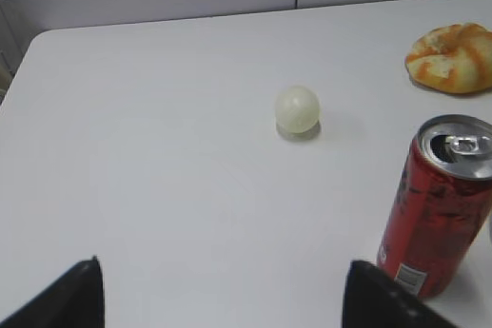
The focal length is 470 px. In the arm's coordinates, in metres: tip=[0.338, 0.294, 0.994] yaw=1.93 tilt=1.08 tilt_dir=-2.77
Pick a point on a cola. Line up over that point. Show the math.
Cola: pixel (442, 207)
Going straight down, the gripper lands: below the picture
Gap right in the picture: about 0.133 m
Gap up in the picture: about 0.119 m
Picture right, in the arm's axes = (cos(yaw), sin(yaw)) = (cos(1.93), sin(1.93)) = (-0.352, 0.936)
Picture up, in the arm's axes = (-sin(yaw), cos(yaw)) = (-0.936, -0.352)
Move = gap right * picture right + gap up * picture up = 0.133 * (-0.352, 0.936) + 0.119 * (-0.936, -0.352) = (-0.158, 0.083) m
Target = tip + move = (0.338, 0.294) + (-0.158, 0.083) = (0.180, 0.377) m
Distance to move = sqrt((-0.158)^2 + 0.083^2) = 0.178 m
Lined up already (within 0.02 m)? 0.178 >= 0.02, so no
